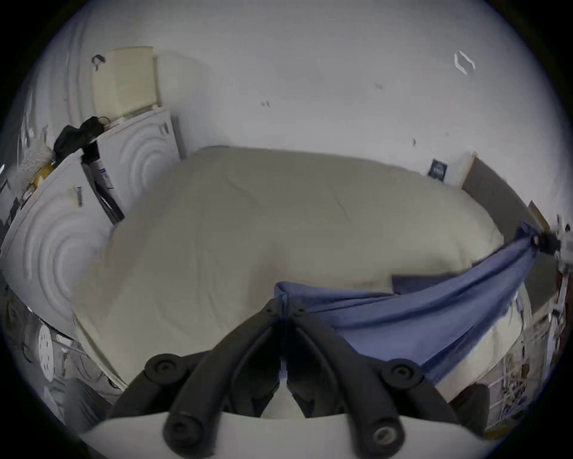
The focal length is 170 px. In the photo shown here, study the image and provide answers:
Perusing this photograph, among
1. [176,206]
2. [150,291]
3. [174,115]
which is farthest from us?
[174,115]

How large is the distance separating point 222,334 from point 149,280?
23.8 cm

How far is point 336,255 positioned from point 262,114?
0.907 m

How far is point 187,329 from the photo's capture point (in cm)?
25.8

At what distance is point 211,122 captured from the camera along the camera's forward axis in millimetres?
882

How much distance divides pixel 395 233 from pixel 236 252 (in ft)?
1.528

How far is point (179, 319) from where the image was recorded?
0.883ft

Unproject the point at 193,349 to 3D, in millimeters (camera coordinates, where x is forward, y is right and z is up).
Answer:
(234, -174, -223)

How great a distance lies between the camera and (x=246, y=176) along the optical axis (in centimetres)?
64.6

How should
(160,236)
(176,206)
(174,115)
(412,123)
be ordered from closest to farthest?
(160,236), (176,206), (412,123), (174,115)

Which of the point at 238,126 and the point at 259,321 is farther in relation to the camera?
the point at 238,126

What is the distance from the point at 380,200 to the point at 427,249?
0.834 ft

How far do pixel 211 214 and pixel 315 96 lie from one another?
0.836 meters

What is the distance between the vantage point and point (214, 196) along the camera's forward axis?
0.544m

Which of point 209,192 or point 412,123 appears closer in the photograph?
point 209,192

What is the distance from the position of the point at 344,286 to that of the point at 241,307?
0.219m

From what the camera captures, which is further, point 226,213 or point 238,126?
point 238,126

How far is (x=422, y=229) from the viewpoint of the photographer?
47.9cm

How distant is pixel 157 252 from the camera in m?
0.373

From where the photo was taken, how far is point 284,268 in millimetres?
367

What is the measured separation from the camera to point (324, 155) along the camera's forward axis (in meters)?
0.883

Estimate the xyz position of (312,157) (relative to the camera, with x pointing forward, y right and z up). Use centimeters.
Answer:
(84.5, 13.8, 38.6)

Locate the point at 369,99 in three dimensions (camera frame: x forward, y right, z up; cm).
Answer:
(70.0, 46.9, 74.3)
